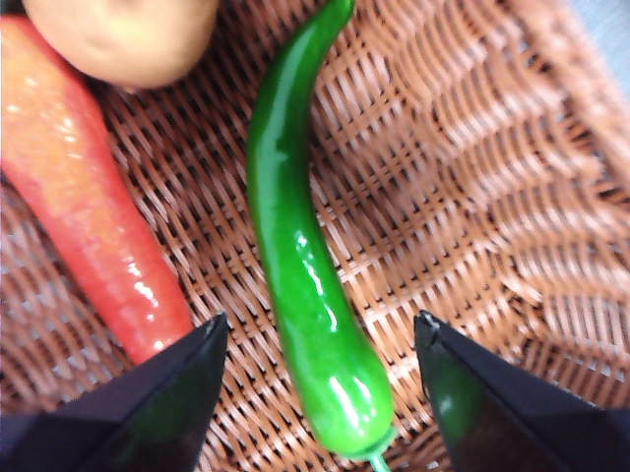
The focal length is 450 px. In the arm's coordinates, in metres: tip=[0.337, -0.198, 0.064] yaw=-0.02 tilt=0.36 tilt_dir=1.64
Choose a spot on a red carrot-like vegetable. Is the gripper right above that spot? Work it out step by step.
Red carrot-like vegetable: at (84, 206)
Going straight down, the gripper lands at: (323, 318)
Offset right in the picture ≈ -0.074 m
Offset up in the picture ≈ 0.037 m
Picture right, in the arm's axes = (cos(yaw), sin(yaw)) = (cos(-0.02), sin(-0.02)) = (1.000, -0.020)
Picture up, in the arm's axes = (-sin(yaw), cos(yaw)) = (0.020, 1.000)
Move = offset right * picture right + offset up * picture up = -0.074 * (1.000, -0.020) + 0.037 * (0.020, 1.000) = (-0.073, 0.038) m
Goal = tip + move = (0.337, -0.198) + (-0.073, 0.038) = (0.264, -0.160) m
Distance to move = sqrt((-0.073)^2 + 0.038^2) = 0.082 m
Lined up (within 0.02 m)? 0.082 >= 0.02, so no
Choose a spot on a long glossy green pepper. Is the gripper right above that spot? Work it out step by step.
Long glossy green pepper: at (300, 265)
Going straight down, the gripper lands at: (323, 318)
Offset right in the picture ≈ -0.007 m
Offset up in the picture ≈ 0.018 m
Picture right, in the arm's axes = (cos(yaw), sin(yaw)) = (cos(-0.02), sin(-0.02)) = (1.000, -0.020)
Picture up, in the arm's axes = (-sin(yaw), cos(yaw)) = (0.020, 1.000)
Move = offset right * picture right + offset up * picture up = -0.007 * (1.000, -0.020) + 0.018 * (0.020, 1.000) = (-0.007, 0.018) m
Goal = tip + move = (0.337, -0.198) + (-0.007, 0.018) = (0.330, -0.180) m
Distance to move = sqrt((-0.007)^2 + 0.018^2) = 0.019 m
Lined up (within 0.02 m)? 0.019 < 0.02, so yes
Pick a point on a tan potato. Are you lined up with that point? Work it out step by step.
Tan potato: at (124, 34)
Going straight down, the gripper lands at: (323, 318)
Offset right in the picture ≈ -0.053 m
Offset up in the picture ≈ 0.082 m
Picture right, in the arm's axes = (cos(yaw), sin(yaw)) = (cos(-0.02), sin(-0.02)) = (1.000, -0.020)
Picture up, in the arm's axes = (-sin(yaw), cos(yaw)) = (0.020, 1.000)
Move = offset right * picture right + offset up * picture up = -0.053 * (1.000, -0.020) + 0.082 * (0.020, 1.000) = (-0.051, 0.083) m
Goal = tip + move = (0.337, -0.198) + (-0.051, 0.083) = (0.286, -0.115) m
Distance to move = sqrt((-0.051)^2 + 0.083^2) = 0.097 m
Lined up (within 0.02 m)? 0.097 >= 0.02, so no
